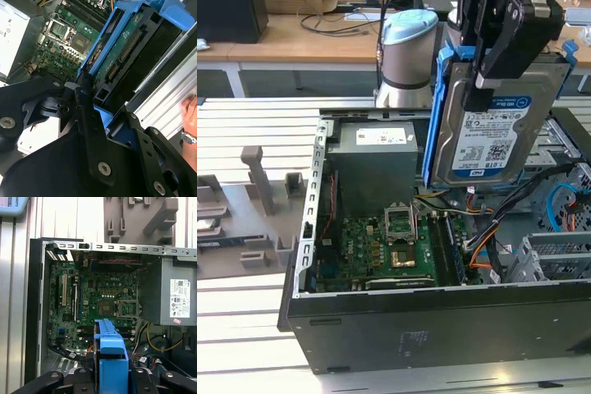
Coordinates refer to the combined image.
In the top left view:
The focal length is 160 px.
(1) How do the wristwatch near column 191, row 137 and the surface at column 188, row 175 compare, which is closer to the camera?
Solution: the surface at column 188, row 175
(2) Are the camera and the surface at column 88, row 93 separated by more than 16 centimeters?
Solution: no
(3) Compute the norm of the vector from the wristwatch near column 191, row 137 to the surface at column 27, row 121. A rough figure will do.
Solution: 59 centimeters
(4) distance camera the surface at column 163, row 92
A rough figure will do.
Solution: 52 centimeters
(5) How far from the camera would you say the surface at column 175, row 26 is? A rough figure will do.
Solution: 11 centimeters
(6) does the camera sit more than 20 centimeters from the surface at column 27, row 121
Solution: no
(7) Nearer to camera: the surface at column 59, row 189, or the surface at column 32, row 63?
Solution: the surface at column 59, row 189
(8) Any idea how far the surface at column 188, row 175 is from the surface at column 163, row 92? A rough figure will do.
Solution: 45 centimeters
